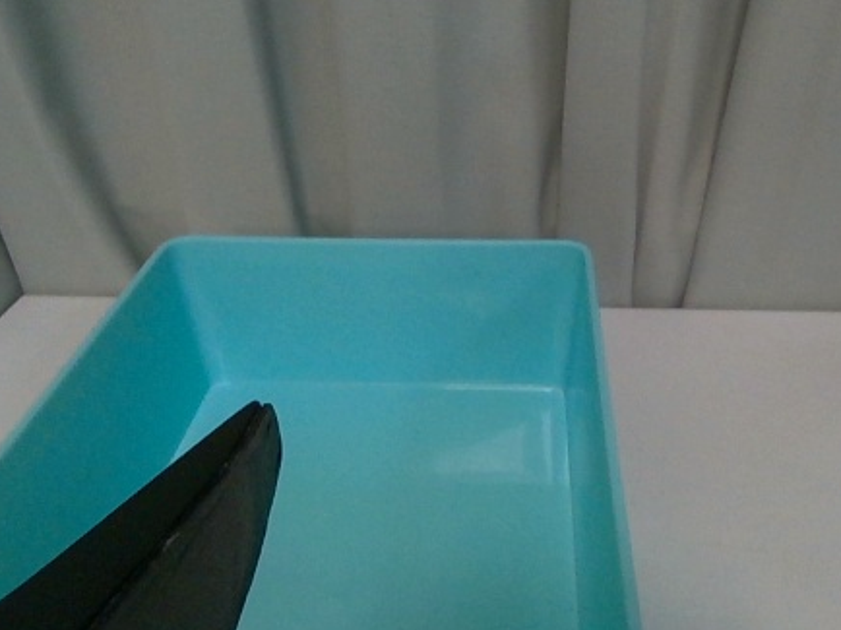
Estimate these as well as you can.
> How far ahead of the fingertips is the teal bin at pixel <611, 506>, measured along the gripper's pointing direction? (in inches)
4.5
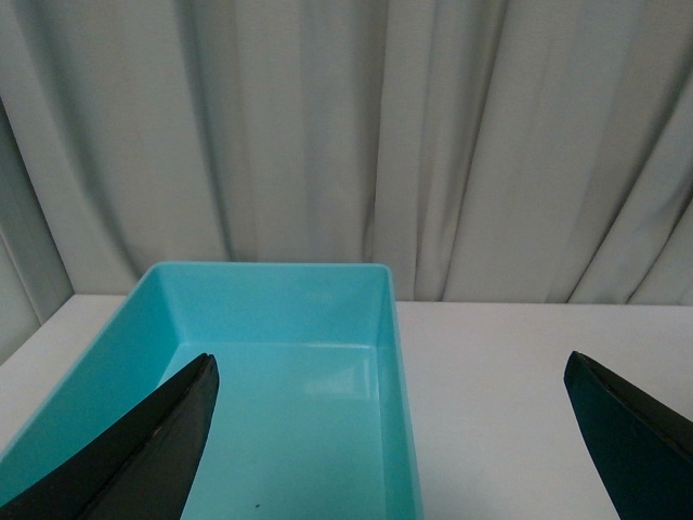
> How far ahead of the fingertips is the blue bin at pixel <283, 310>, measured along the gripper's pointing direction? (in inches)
11.4
